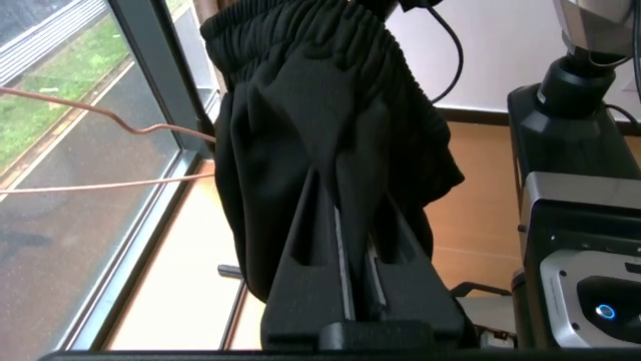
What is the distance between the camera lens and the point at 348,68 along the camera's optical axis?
0.141 meters

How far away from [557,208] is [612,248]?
0.080 m

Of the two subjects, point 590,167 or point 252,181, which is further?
point 590,167

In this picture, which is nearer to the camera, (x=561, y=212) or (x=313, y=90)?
(x=313, y=90)

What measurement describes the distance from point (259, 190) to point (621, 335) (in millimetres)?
465

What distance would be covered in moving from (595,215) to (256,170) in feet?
1.721

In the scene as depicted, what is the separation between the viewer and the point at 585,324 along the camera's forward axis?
377mm

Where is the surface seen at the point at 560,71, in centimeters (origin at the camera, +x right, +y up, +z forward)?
(41.0, 18.4, 54.0)

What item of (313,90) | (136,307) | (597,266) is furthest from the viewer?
(136,307)

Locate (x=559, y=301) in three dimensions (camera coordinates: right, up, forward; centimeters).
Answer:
(30.5, -15.1, 40.2)

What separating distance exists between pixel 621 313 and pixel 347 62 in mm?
468

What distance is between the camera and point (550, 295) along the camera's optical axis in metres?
0.415

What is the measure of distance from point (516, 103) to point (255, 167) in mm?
627

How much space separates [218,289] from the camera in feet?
4.080

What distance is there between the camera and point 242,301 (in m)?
1.210

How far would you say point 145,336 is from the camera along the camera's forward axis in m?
1.128

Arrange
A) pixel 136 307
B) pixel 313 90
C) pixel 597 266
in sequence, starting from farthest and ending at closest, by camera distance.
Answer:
pixel 136 307 → pixel 597 266 → pixel 313 90

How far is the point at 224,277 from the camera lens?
4.176 feet

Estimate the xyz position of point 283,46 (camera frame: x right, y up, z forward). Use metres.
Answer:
(-0.015, 0.063, 0.151)

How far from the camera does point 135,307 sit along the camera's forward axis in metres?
1.188

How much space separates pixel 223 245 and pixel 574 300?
3.969 ft

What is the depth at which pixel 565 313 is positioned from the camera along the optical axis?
1.277 ft

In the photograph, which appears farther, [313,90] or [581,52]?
[581,52]
